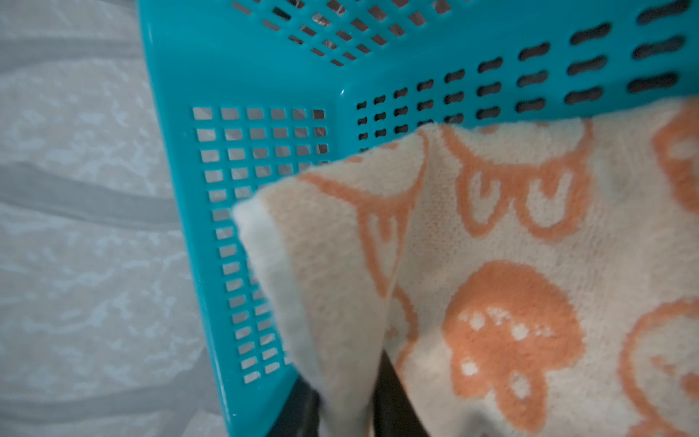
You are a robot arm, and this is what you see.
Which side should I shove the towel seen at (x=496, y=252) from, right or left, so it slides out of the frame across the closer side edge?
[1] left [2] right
[1] left
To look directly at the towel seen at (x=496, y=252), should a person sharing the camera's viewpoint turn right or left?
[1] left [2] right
[2] right
